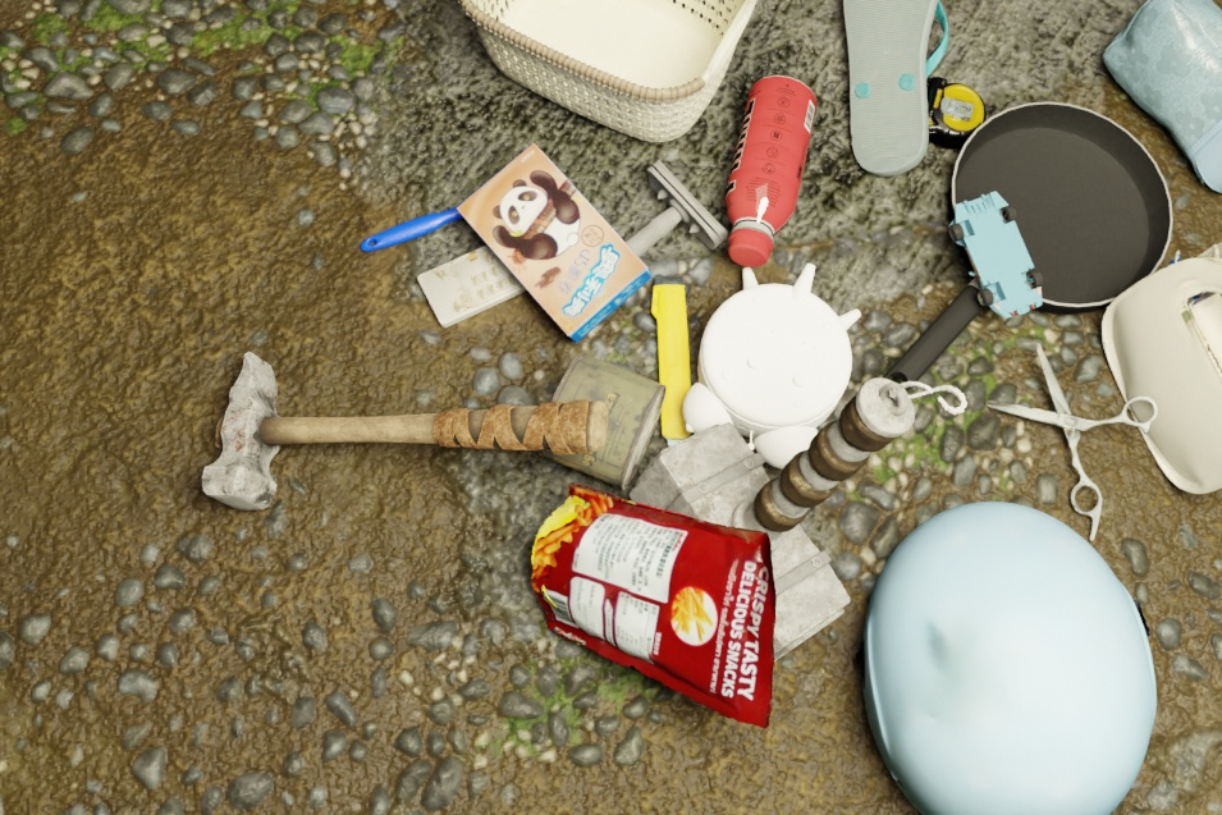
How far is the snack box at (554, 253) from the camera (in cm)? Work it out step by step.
Edges: (494, 175), (614, 310)
Real size across the view ~ 15.1 cm
Size in the image = sqrt((614 - 494)**2 + (310 - 175)**2) = 181 px
Focal length ~ 1170 px
Depth = focal length * real size / size in the image = 1170 * 15.1 / 181 = 97.6 cm
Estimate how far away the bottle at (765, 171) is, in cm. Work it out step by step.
Edges: (788, 76), (744, 267)
Real size across the view ~ 17.1 cm
Size in the image = sqrt((788 - 744)**2 + (267 - 76)**2) = 196 px
Depth = focal length * real size / size in the image = 1170 * 17.1 / 196 = 102.1 cm
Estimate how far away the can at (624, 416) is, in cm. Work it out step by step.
Edges: (624, 367), (580, 471)
Real size across the view ~ 9.0 cm
Size in the image = sqrt((624 - 580)**2 + (471 - 367)**2) = 113 px
Depth = focal length * real size / size in the image = 1170 * 9.0 / 113 = 93.2 cm
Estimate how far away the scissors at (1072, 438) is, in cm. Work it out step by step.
Edges: (1035, 355), (1157, 416)
Real size across the view ~ 11.6 cm
Size in the image = sqrt((1157 - 1035)**2 + (416 - 355)**2) = 136 px
Depth = focal length * real size / size in the image = 1170 * 11.6 / 136 = 99.8 cm
